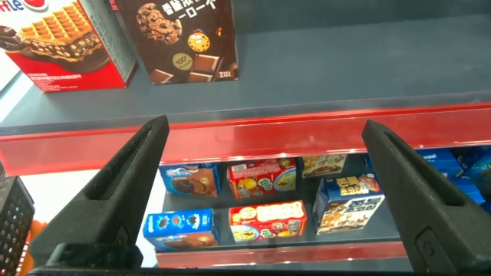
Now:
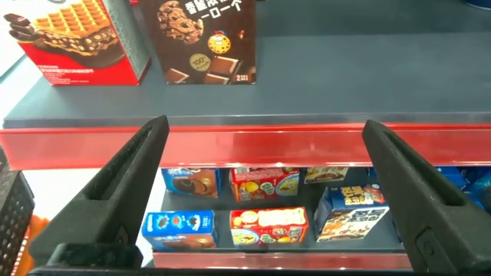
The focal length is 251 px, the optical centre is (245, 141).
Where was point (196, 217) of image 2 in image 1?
[196, 216]
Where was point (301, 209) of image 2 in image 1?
[299, 203]
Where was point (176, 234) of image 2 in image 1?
[177, 234]
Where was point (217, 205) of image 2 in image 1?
[216, 203]
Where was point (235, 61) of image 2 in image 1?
[217, 58]
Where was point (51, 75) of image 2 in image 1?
[41, 83]
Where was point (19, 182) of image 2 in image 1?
[17, 188]
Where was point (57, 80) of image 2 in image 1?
[47, 87]
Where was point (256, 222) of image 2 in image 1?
[255, 218]
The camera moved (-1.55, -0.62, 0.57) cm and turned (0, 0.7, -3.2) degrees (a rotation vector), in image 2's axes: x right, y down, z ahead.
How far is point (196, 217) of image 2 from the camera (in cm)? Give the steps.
Same point in image 1: (196, 216)
Lens distortion: small
Corrected for the turn = (196, 216) rotated by (0, -0.7, 3.2) degrees = (189, 213)
Disparity in x = 189 − 196 = -7 px, too small to triangulate
Estimated depth ≈ 46.1 cm
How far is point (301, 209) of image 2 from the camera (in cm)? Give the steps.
Same point in image 1: (299, 203)
Lens distortion: small
Corrected for the turn = (299, 203) rotated by (0, -0.7, 3.2) degrees = (292, 206)
Disparity in x = 292 − 301 = -9 px, too small to triangulate
Estimated depth ≈ 47.2 cm
